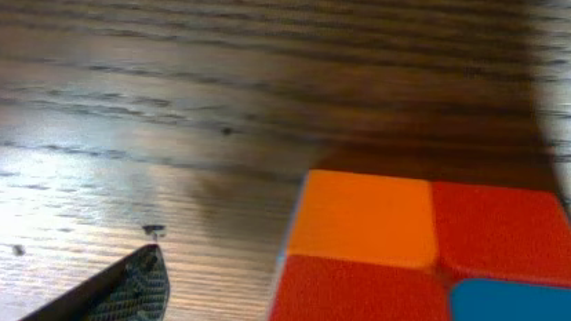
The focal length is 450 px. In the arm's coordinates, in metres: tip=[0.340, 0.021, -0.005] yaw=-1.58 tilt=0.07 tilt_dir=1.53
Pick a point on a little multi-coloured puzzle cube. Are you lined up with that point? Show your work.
Little multi-coloured puzzle cube: at (437, 267)
Where the gripper would land: (350, 247)
Error right in the picture ≈ 0.016 m
Error up in the picture ≈ 0.020 m, ignoring height (the point only appears below the landing spot because of the viewpoint)
Picture right, in the arm's axes = (cos(yaw), sin(yaw)) = (cos(-1.58), sin(-1.58)) = (-0.009, -1.000)
Picture up, in the arm's axes = (-sin(yaw), cos(yaw)) = (1.000, -0.009)
Move = error right × picture right + error up × picture up = 0.016 × (-0.009, -1.000) + 0.020 × (1.000, -0.009) = (0.020, -0.016) m
New position = tip + move = (0.340, 0.021) + (0.020, -0.016) = (0.360, 0.005) m
Distance to move = √(0.020² + (-0.016)²) = 0.026 m
Lined up (within 0.02 m)? 0.026 ≥ 0.02, so no
